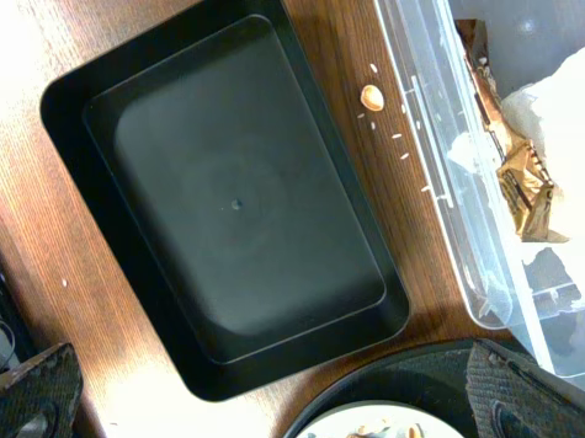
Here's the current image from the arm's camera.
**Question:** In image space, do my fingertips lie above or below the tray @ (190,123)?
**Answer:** below

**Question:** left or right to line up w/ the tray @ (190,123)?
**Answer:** left

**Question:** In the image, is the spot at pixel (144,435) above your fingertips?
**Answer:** no

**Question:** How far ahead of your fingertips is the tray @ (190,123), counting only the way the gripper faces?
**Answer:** 10 inches

